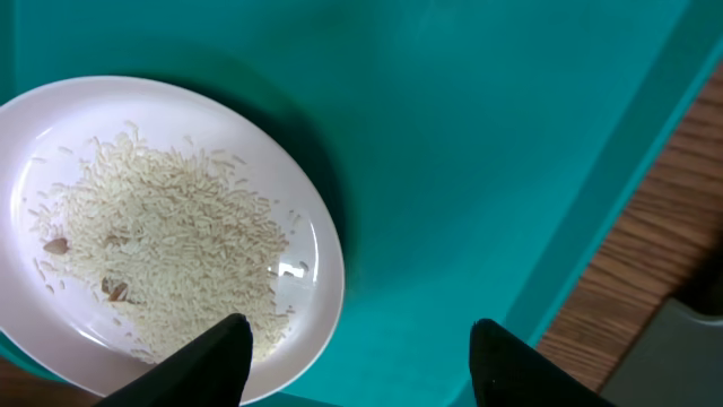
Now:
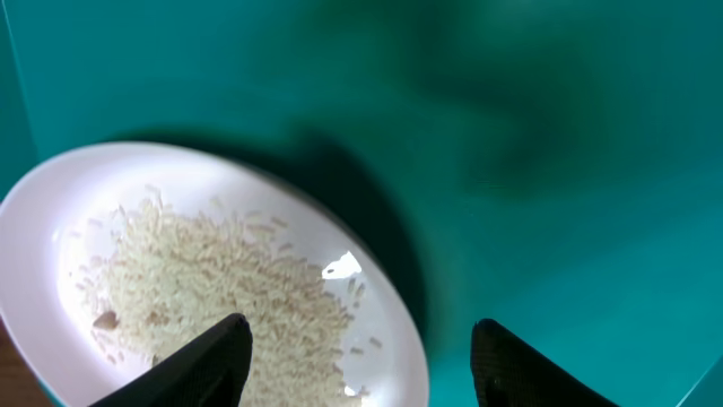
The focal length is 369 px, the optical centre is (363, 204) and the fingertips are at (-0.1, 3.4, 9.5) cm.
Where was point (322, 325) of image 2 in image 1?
[263, 248]
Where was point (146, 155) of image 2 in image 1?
[134, 92]
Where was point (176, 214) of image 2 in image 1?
[149, 147]
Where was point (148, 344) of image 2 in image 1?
[99, 267]
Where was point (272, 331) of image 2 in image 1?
[222, 251]
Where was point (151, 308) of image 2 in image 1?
[110, 231]
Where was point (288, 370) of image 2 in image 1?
[230, 288]
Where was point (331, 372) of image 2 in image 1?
[266, 292]
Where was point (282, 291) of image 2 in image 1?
[235, 217]
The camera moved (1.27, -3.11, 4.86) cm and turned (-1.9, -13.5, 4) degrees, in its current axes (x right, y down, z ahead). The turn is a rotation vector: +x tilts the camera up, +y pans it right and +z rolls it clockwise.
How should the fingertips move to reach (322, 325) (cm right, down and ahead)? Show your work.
Same point in image 1: (263, 248)
Lens distortion: small
With the camera's turn undone = (263, 248) rotated by (1.9, 13.5, -4) degrees = (355, 238)
Parallax in y = 238 − 325 = -87 px
Pixels from centre = 238 − 204 = 34 px
Depth = (focal length × move down − pixels from centre × move ahead) ÷ parallax = (369 × (-3.11) − 34 × 4.86) ÷ (-87) = (-1147.59 − 165.24) ÷ (-87) = -1312.83 ÷ (-87) = 15.1 cm
Right of the camera = (x − centre x) × depth ÷ focal length = (322 − 363) × 15.1 ÷ 369 = -1.7 cm
Down from the camera = (y − centre y) × depth ÷ focal length = (325 − 204) × 15.1 ÷ 369 = 5.0 cm
Offset = (right, down, depth) − fingertips = (-1.7, 5.0, 15.1) − (-0.1, 3.4, 9.5) = (-1.6, 1.6, 5.6) cm
If I closed now, would that point be between the fingertips? no
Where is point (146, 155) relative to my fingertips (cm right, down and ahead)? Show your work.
Same point in image 1: (134, 92)
Lens distortion: small
With the camera's turn undone = (134, 92) rotated by (1.9, 13.5, -4) degrees = (233, 103)
Parallax in x = 233 − 146 = 87 px
Pixels from centre = 233 − 363 = -130 px
Depth = (focal length × move right − pixels from centre × move ahead) ÷ parallax = (369 × 1.27 − (-130) × 4.86) ÷ 87 = (468.63 − (-631.8)) ÷ 87 = 1100.43 ÷ 87 = 12.6 cm
Right of the camera = (x − centre x) × depth ÷ focal length = (146 − 363) × 12.6 ÷ 369 = -7.4 cm
Down from the camera = (y − centre y) × depth ÷ focal length = (155 − 204) × 12.6 ÷ 369 = -1.7 cm
Offset = (right, down, depth) − fingertips = (-7.4, -1.7, 12.6) − (-0.1, 3.4, 9.5) = (-7.3, -5.1, 3.1) cm
If I closed now, would that point be between the fingertips? no
